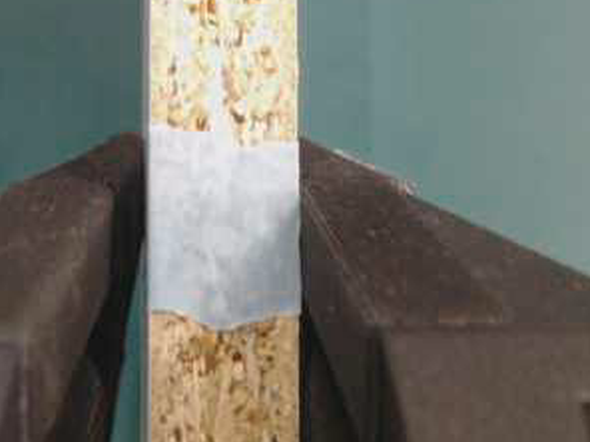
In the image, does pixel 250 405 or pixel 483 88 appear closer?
pixel 250 405

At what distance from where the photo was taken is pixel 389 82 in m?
0.19

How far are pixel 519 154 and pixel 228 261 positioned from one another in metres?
0.06

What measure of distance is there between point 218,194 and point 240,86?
1.3 centimetres

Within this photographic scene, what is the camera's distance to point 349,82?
0.19m

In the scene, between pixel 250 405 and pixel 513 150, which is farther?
pixel 513 150

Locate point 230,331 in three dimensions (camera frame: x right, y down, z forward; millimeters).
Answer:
(-8, 13, 153)

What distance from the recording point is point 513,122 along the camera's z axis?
0.19 m

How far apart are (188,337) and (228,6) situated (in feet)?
0.13

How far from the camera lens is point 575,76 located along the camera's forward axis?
192mm

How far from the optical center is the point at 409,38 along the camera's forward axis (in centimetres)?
18.9

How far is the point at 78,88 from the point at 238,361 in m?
0.05

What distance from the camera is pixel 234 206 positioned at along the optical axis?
153mm

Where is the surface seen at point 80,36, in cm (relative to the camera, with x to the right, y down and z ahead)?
(-3.1, -2.7, 18.2)

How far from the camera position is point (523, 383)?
0.08 meters

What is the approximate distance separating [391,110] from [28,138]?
5.3cm

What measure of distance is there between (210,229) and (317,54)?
45 mm

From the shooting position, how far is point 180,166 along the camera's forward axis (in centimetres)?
15.2

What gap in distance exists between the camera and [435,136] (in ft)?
0.62

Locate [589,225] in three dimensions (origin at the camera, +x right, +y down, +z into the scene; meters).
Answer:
(0.043, 0.001, 0.192)
